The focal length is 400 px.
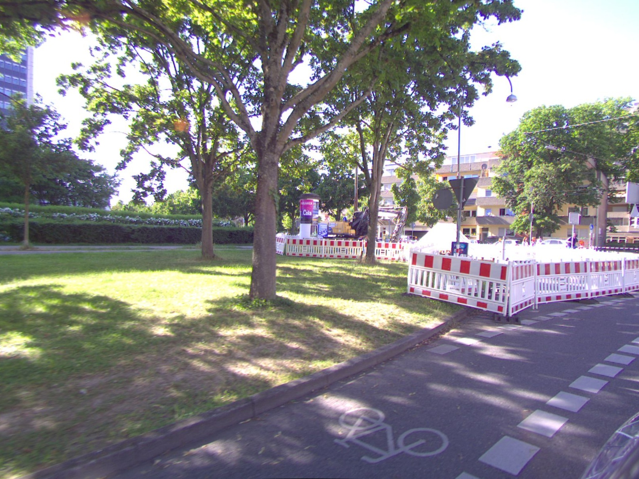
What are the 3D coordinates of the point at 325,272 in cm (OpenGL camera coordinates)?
(19, -105, -1311)

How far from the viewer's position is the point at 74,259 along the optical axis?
1472 cm

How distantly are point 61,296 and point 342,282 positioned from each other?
6459 mm

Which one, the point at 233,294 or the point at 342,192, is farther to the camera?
the point at 342,192

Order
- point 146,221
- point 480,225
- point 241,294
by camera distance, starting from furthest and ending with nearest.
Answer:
point 480,225 → point 146,221 → point 241,294

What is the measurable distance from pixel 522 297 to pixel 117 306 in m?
7.73

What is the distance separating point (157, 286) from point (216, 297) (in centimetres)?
201

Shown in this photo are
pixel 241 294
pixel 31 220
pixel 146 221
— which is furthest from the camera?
pixel 146 221

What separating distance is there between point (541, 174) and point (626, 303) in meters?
42.2

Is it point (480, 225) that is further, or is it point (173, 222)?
point (480, 225)

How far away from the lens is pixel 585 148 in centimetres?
4680

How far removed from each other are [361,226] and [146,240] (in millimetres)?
15685

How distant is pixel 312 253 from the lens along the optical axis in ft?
70.2

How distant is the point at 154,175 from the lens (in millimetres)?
19362

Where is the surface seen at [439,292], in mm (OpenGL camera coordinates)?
(2534, -1089, -8484)

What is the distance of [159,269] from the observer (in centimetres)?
1276

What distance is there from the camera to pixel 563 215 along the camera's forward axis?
48.5 meters

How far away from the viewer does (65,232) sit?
23.5 m

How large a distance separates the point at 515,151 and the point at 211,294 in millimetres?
52737

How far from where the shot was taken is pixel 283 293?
27.4 ft

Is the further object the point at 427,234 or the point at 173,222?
the point at 173,222

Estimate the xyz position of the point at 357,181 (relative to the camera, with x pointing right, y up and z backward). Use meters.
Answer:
(3.43, 5.06, -36.02)

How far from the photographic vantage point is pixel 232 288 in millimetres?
8944
